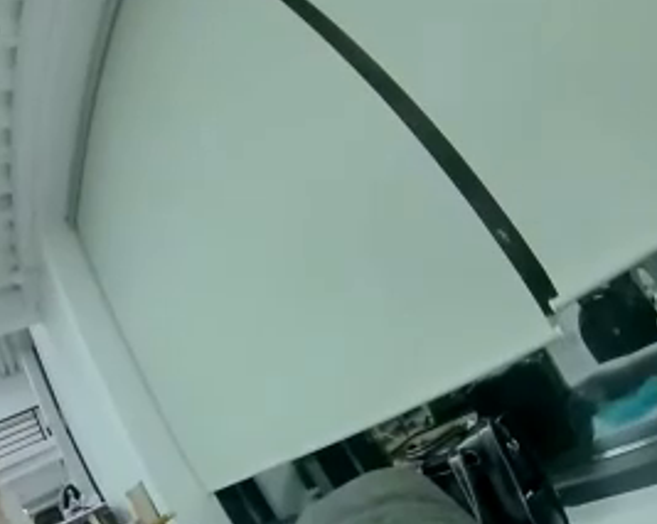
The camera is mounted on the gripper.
**Question:** I want to know how far the spot at pixel x=350, y=75 is from the spot at pixel x=227, y=185. Measure in centimetres.
**Answer:** Around 45.1 cm.

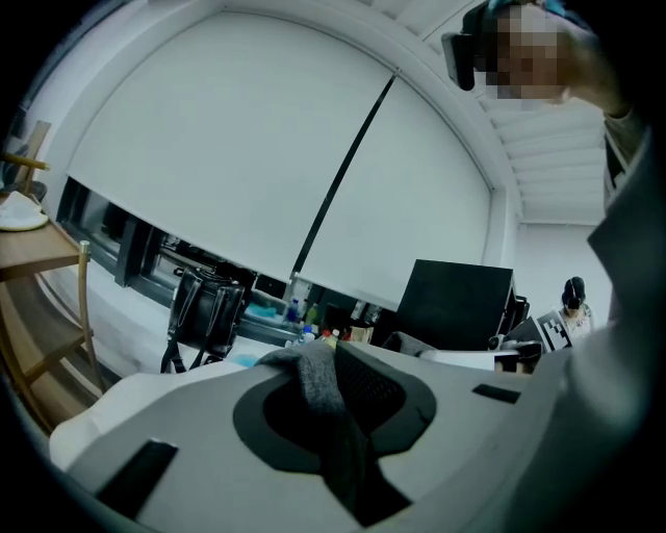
**Question:** I want to know how far the spot at pixel x=398, y=247 is from the spot at pixel x=433, y=199. Measure in centimetres.
**Answer:** Around 48.4 cm.

